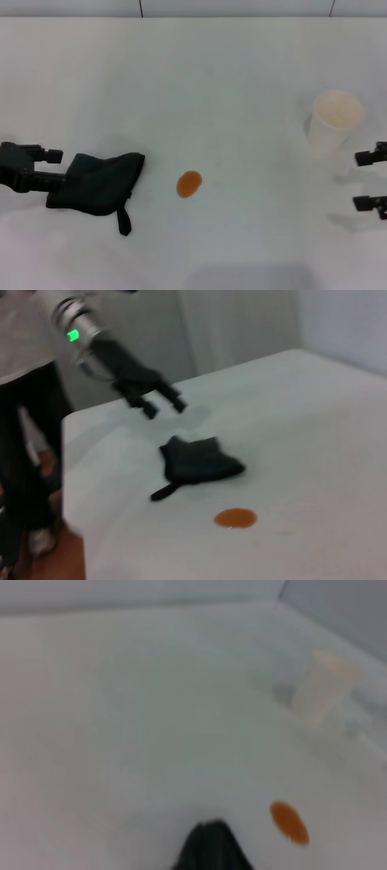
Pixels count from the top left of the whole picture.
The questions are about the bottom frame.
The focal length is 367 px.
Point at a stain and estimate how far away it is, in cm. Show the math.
Location: (289, 823)
Edge pixels: (276, 801), (303, 845)
Size in pixels = √((303 − 276)² + (845 − 801)²) = 52 px
Real size ≈ 4.8 cm
Distance from the camera = focal length × real size / size in pixels = 367 × 4.8 / 52 = 33.9 cm
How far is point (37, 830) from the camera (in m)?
0.253
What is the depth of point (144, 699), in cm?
41.6
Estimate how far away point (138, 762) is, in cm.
33.7
